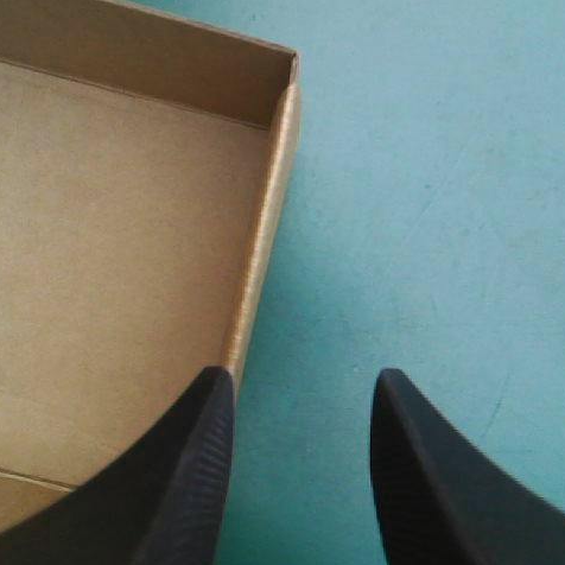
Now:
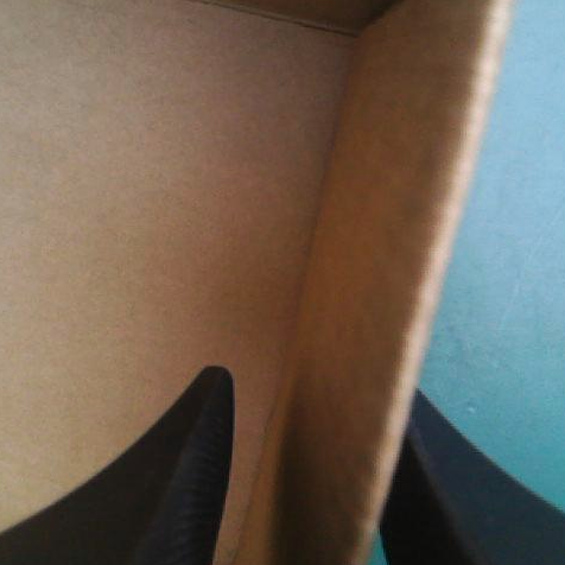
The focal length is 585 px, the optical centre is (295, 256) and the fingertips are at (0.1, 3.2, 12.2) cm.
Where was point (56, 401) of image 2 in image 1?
[76, 358]
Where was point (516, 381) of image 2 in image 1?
[385, 351]
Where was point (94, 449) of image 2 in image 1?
[99, 393]
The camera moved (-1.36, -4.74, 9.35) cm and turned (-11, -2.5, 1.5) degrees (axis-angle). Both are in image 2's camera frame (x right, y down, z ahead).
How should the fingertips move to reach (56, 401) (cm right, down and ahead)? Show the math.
In image 1: (76, 358)
Lens distortion: small
Corrected for the turn = (76, 358) rotated by (11, 2.5, -1.5) degrees = (109, 249)
Shift in y = 249 − 401 = -152 px
Pixels from centre = 249 − 256 = -7 px
Depth = (focal length × move down − pixels from centre × move ahead) / shift = (585 × (-4.74) − (-7) × 9.35) / (-152) = (-2772.9 − (-65.45)) / (-152) = -2707.45 / (-152) = 17.8 cm
Right of the camera = (x − centre x) × depth / focal length = (56 − 295) × 17.8 / 585 = -7.3 cm
Down from the camera = (y − centre y) × depth / focal length = (401 − 256) × 17.8 / 585 = 4.4 cm
From the fingertips = (right, down, depth) − fingertips = (-7.3, 4.4, 17.8) − (0.1, 3.2, 12.2) = (-7.4, 1.2, 5.6) cm
If I closed now, would that point be between the fingertips? no
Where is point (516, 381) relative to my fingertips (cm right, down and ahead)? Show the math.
In image 1: (385, 351)
Lens distortion: small
Corrected for the turn = (385, 351) rotated by (11, 2.5, -1.5) degrees = (411, 235)
Shift in y = 235 − 381 = -146 px
Pixels from centre = 235 − 256 = -21 px
Depth = (focal length × move down − pixels from centre × move ahead) / shift = (585 × (-4.74) − (-21) × 9.35) / (-146) = (-2772.9 − (-196.35)) / (-146) = -2576.55 / (-146) = 17.6 cm
Right of the camera = (x − centre x) × depth / focal length = (516 − 295) × 17.6 / 585 = 6.6 cm
Down from the camera = (y − centre y) × depth / focal length = (381 − 256) × 17.6 / 585 = 3.8 cm
From the fingertips = (right, down, depth) − fingertips = (6.6, 3.8, 17.6) − (0.1, 3.2, 12.2) = (6.5, 0.6, 5.4) cm
If I closed now, would that point be between the fingertips? no
